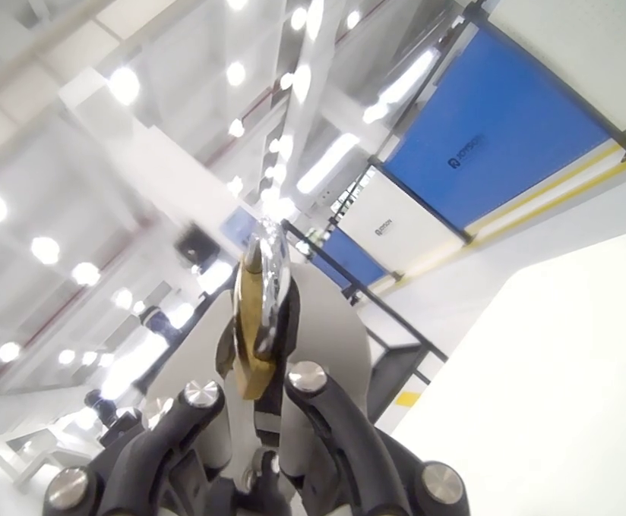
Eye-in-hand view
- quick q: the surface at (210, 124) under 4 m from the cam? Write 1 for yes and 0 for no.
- 0
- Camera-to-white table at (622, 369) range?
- 0.35 m or so.
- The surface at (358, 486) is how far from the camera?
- The surface at (358, 486) sits about 0.07 m away.
